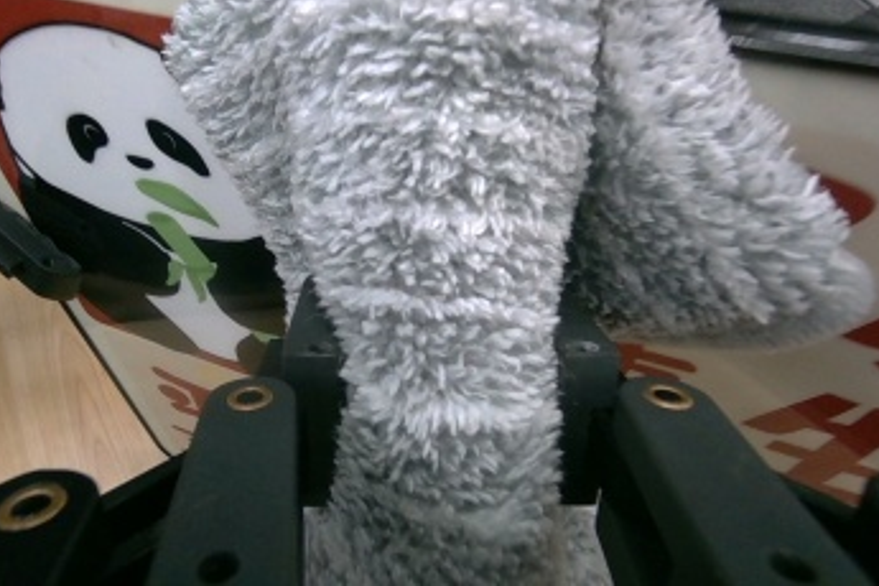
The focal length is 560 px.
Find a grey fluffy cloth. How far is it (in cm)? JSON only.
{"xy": [462, 121], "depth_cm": 6.9}
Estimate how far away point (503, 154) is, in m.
0.070
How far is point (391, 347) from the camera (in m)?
0.073
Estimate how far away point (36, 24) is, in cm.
13.3
